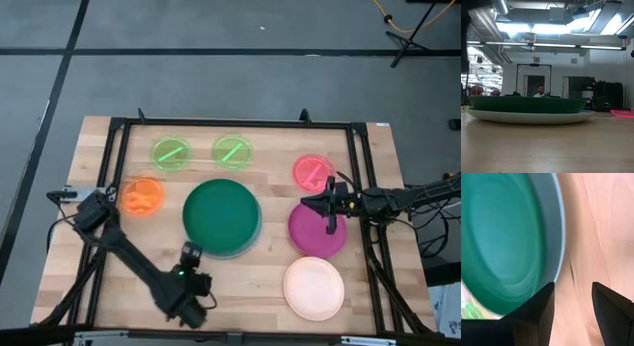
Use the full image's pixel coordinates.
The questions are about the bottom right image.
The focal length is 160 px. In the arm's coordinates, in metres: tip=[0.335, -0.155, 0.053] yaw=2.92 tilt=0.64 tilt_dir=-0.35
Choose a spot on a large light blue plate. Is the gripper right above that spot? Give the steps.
Large light blue plate: pixel (556, 230)
Going straight down, the gripper lands at: (603, 267)
Offset right in the picture ≈ -0.052 m
Offset up in the picture ≈ 0.034 m
Picture right, in the arm's axes = (cos(yaw), sin(yaw)) = (cos(2.92), sin(2.92)) = (-0.976, 0.220)
Picture up, in the arm's axes = (-sin(yaw), cos(yaw)) = (-0.220, -0.976)
Move = offset right × picture right + offset up × picture up = -0.052 × (-0.976, 0.220) + 0.034 × (-0.220, -0.976) = (0.043, -0.045) m
New position = tip + move = (0.335, -0.155) + (0.043, -0.045) = (0.378, -0.200) m
Distance to move = √(0.043² + (-0.045)²) = 0.062 m
Lined up (within 0.02 m)? 0.062 ≥ 0.02, so no
